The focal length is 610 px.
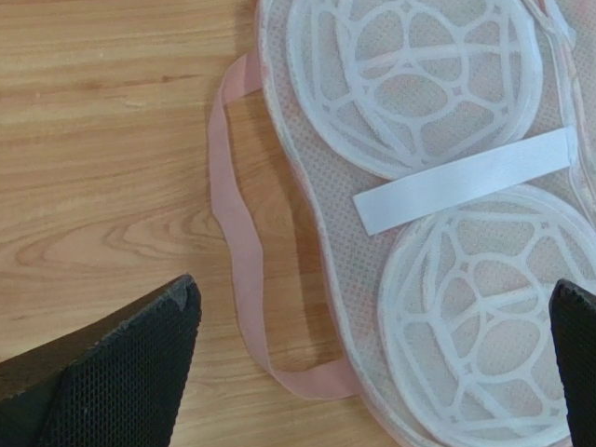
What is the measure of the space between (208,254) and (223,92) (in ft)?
0.296

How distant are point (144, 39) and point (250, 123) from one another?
73 millimetres

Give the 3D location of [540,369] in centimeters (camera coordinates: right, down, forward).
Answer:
(14.3, 8.6, 34.1)

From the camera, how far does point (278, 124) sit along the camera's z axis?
318 millimetres

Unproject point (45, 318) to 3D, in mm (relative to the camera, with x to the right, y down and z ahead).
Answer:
(-126, 48, 323)

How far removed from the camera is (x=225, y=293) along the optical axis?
1.092 feet

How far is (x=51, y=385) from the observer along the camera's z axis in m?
0.088

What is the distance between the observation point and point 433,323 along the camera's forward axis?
1.069 ft

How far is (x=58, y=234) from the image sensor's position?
328 millimetres

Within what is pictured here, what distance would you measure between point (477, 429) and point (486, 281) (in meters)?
0.081

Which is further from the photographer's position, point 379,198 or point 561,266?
point 561,266

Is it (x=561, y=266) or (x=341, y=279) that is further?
(x=561, y=266)

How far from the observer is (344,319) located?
12.34 inches

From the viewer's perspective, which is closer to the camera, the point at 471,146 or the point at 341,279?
the point at 341,279

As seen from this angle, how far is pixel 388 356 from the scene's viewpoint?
1.014 feet

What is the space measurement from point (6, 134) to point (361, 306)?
8.01 inches

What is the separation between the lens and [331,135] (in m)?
0.321

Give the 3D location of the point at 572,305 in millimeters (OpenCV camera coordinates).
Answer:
(59, 18, 125)

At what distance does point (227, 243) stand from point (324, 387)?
0.095 metres

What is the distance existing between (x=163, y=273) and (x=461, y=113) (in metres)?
0.191

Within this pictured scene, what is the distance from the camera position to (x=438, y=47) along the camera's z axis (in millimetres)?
357
